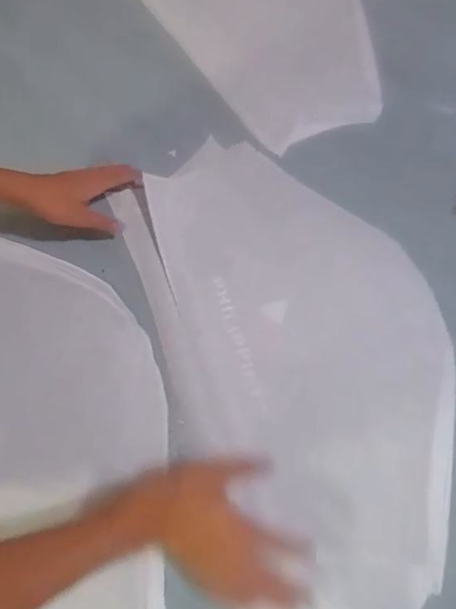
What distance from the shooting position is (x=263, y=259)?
0.65 metres

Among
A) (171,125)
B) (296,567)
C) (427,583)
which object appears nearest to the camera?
(296,567)

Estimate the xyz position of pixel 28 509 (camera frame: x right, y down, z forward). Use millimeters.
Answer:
(-215, 214, 529)

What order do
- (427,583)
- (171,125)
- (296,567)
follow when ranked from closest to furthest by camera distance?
(296,567)
(427,583)
(171,125)

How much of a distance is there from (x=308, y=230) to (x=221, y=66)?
0.31 meters

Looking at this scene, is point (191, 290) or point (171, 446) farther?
point (191, 290)

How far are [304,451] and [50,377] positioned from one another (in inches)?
11.39

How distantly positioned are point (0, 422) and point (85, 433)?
95 mm

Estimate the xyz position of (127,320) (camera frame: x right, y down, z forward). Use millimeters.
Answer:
(-125, 17, 594)

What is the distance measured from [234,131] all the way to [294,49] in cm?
17.6

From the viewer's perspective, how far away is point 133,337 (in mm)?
585

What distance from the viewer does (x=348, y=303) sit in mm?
654

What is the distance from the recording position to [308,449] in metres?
0.59

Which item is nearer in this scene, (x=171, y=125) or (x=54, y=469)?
(x=54, y=469)

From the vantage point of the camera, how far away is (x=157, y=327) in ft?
1.99

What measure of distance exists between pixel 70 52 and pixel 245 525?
0.70m

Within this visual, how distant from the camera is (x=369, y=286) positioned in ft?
2.18

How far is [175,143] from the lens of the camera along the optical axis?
67.2 cm

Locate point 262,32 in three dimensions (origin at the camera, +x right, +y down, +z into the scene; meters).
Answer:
(0.054, -0.433, 0.747)

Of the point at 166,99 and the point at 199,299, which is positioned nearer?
the point at 199,299

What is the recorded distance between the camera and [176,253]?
2.072 ft

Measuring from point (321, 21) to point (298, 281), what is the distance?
41.9 centimetres

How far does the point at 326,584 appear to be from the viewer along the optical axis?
53.9cm
